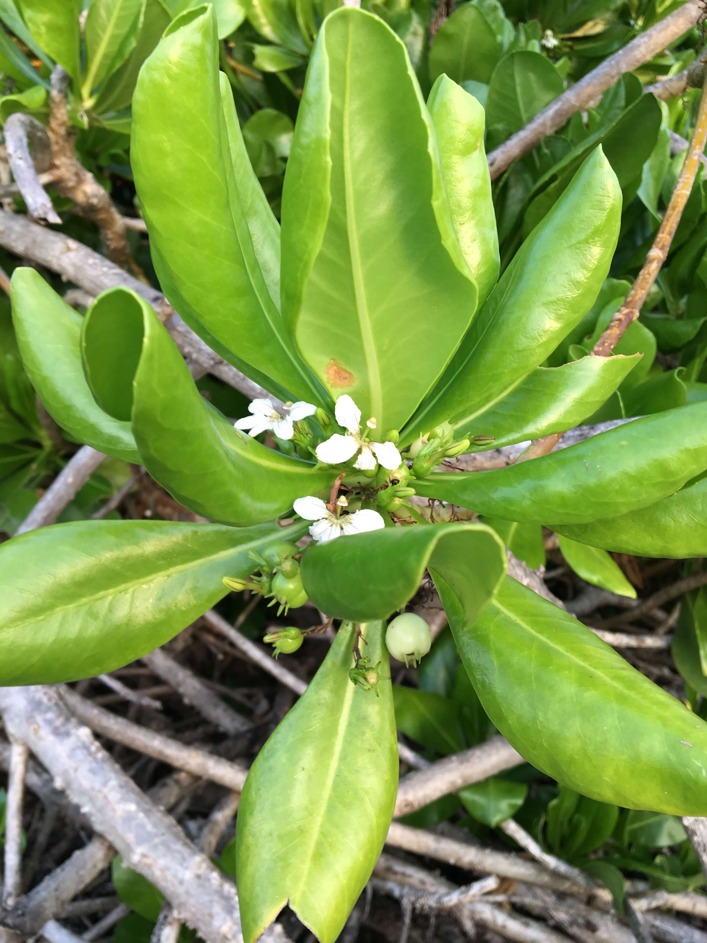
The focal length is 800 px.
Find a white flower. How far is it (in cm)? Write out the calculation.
Location: (334, 522)
Edge pixels: (295, 512), (384, 526)
Size in pixels = sqrt((384 - 295)^2 + (526 - 512)^2) = 90 px
Actual size: about 2.3 cm
Depth = focal length * actual size / size in pixels = 800 * 2.3 / 90 = 20.4 cm
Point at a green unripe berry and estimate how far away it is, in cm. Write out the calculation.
Location: (408, 637)
Edge pixels: (407, 612), (407, 666)
Size in pixels = 666 - 612 = 54 px
Actual size: about 1.5 cm
Depth = focal length * actual size / size in pixels = 800 * 1.5 / 54 = 22.2 cm
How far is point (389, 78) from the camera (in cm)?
16.7
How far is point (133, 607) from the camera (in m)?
0.202
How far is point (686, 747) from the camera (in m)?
0.168
